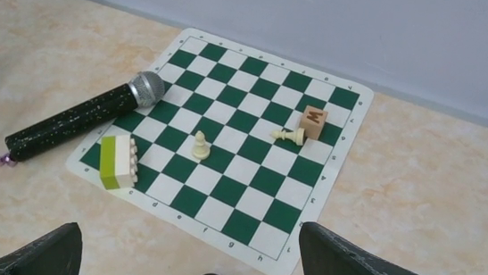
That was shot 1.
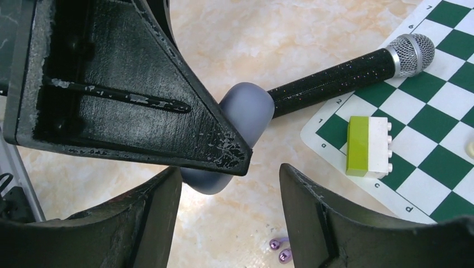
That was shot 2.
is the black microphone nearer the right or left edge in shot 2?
right

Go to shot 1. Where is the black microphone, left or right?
left

